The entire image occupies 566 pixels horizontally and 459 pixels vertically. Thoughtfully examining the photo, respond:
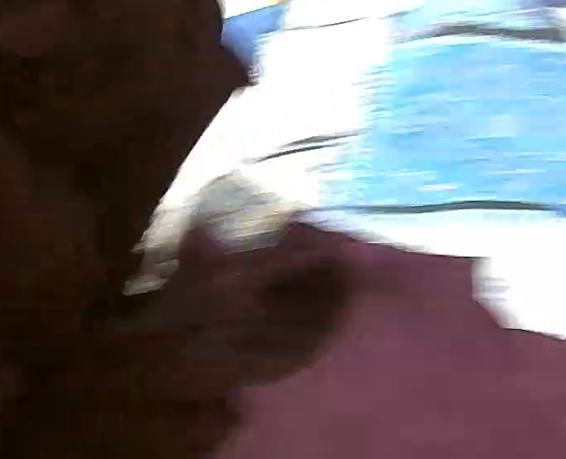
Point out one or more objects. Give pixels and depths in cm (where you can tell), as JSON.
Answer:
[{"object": "maroon garment", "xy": [378, 433]}, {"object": "patchwork bed", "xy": [494, 134], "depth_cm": 42.5}]

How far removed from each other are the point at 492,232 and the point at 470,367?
0.121 metres

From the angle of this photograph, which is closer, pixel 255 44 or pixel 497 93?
pixel 497 93

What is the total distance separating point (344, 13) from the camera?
0.703 meters

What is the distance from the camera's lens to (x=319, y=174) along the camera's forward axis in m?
0.410

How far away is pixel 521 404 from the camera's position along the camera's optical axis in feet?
0.716

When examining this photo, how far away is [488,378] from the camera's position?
0.768ft

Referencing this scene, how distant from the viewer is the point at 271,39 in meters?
0.711

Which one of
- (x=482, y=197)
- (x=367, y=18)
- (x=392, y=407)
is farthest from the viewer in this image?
(x=367, y=18)

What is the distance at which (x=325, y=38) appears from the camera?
677 mm

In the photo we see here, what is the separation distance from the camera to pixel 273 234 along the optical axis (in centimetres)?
36.4

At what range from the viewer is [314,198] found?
0.388 m

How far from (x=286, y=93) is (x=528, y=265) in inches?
16.22

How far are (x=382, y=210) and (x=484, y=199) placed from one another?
0.076 meters

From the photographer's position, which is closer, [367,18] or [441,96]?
[441,96]

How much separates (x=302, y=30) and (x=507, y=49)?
0.320 meters

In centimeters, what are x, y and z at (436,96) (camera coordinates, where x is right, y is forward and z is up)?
(14.0, 46.7, 13.3)

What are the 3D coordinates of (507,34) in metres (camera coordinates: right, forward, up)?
(0.229, 0.498, 0.229)
